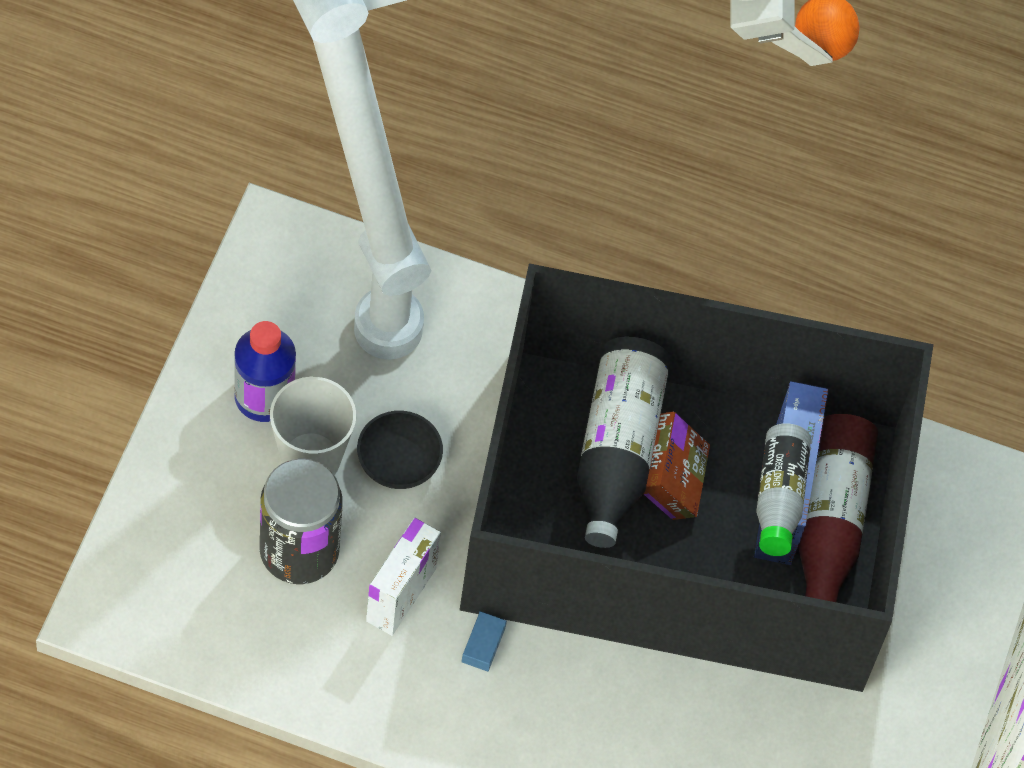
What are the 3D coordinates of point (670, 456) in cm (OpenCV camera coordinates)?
(15.5, 7.1, 344.1)

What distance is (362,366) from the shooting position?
3541 millimetres

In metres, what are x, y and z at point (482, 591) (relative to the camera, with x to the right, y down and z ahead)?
(-0.028, 0.199, 3.375)

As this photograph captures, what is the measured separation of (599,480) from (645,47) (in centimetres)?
132.4

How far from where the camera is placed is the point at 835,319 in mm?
4420

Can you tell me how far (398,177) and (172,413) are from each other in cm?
103.1

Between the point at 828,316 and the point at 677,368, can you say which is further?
the point at 828,316

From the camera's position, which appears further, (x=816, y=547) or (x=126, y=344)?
(x=126, y=344)

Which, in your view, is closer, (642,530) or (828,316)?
(642,530)

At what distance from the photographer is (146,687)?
338.4cm

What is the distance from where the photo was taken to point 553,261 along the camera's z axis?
4429 mm

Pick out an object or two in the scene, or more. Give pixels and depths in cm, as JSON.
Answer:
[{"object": "jar", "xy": [300, 521], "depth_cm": 331.0}, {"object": "box", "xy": [677, 468], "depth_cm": 344.9}]

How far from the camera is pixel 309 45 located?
455.3 centimetres

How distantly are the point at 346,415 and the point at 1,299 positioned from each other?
3.401 ft

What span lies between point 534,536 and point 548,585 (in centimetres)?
13.5

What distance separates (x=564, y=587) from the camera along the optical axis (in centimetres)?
333.3

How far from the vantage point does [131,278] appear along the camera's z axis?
4375mm

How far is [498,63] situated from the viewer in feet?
14.96
